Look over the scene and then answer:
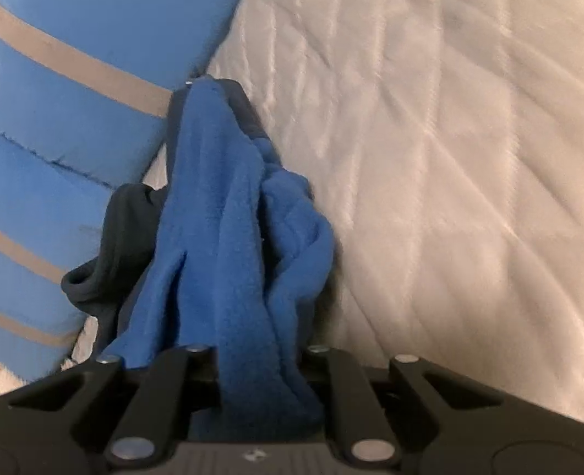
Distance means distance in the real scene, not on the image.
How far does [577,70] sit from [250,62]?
0.998ft

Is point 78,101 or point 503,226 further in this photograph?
point 78,101

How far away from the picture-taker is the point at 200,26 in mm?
426

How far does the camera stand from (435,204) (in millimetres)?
179

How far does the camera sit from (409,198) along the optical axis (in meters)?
0.190

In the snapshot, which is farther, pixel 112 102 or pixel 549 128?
pixel 112 102

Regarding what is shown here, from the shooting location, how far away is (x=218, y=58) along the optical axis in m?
0.448

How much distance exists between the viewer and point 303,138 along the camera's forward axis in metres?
0.285

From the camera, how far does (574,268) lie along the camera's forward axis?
0.406 ft

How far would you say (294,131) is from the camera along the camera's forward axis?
297mm

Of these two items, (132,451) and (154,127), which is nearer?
(132,451)

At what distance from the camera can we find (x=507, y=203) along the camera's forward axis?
15.1 cm

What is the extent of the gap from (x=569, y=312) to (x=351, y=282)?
0.114 meters

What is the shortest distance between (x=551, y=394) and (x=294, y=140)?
0.235 m

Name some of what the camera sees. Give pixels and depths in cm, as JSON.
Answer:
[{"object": "quilted white bedspread", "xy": [475, 108], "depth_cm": 17.0}]

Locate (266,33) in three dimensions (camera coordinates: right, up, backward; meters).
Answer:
(-0.020, 0.187, -0.342)

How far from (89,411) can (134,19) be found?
1.536 feet

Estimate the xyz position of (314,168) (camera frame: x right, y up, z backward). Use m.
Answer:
(0.015, 0.045, -0.264)
